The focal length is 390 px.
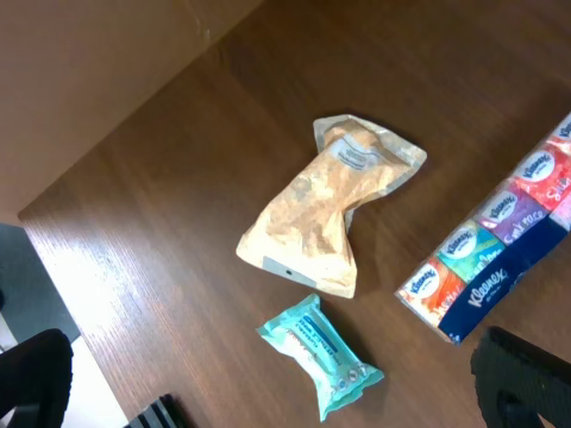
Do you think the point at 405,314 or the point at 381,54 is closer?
the point at 405,314

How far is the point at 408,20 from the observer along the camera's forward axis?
0.516 m

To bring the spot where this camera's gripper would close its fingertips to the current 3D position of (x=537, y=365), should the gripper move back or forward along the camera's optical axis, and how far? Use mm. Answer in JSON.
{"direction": "back", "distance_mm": 23}

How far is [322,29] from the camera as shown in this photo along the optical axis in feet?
1.780

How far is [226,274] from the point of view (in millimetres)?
483

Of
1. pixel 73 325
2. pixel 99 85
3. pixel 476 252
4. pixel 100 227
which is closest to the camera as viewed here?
pixel 476 252

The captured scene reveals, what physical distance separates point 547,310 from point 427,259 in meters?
0.138

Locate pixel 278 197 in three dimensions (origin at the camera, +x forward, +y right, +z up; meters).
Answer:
(0.463, -0.008, 0.019)

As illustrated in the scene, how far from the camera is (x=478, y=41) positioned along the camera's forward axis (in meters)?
0.487

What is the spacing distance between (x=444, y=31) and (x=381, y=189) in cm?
23.8

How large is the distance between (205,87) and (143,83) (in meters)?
0.087

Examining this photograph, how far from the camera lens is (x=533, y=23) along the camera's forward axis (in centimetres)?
47.7

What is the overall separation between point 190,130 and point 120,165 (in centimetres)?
11.6

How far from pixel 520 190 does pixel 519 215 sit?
2.6cm

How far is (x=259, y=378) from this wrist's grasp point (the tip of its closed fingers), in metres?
0.382

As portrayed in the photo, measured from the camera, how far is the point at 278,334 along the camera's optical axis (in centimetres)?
41.3

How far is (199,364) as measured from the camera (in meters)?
0.462

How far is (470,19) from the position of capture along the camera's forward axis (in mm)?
497

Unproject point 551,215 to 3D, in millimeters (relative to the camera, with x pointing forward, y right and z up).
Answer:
(371, 258, -2)

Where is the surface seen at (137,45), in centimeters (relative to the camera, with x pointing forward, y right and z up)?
(49.8, -19.1, 21.8)

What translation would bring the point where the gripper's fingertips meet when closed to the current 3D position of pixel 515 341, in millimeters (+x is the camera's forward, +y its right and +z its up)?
(-14, 50, 7)

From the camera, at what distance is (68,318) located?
1411mm

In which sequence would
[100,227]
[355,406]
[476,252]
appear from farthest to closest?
[100,227]
[355,406]
[476,252]

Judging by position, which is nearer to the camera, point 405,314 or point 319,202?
point 405,314

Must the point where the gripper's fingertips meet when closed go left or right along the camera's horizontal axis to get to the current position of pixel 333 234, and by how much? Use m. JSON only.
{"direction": "right", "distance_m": 0.055}

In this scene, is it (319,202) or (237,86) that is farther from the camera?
(237,86)

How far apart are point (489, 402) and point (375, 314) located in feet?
1.168
